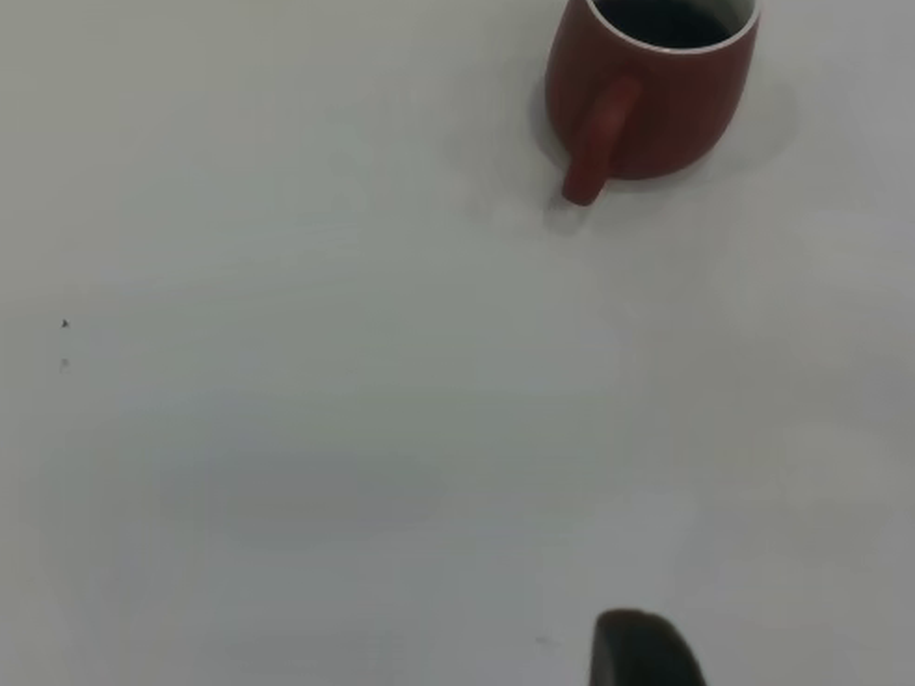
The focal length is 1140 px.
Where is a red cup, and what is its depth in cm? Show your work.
Pixel: (640, 110)
Opposite edges: (545, 88), (742, 88)
Span in pixels = 742 - 545 = 197 px
Actual span: about 9.2 cm
Distance = focal length * actual span / span in pixels = 1140 * 9.2 / 197 = 53.2 cm
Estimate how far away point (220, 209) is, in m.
0.582
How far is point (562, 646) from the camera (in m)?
0.486
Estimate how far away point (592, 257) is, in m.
0.568
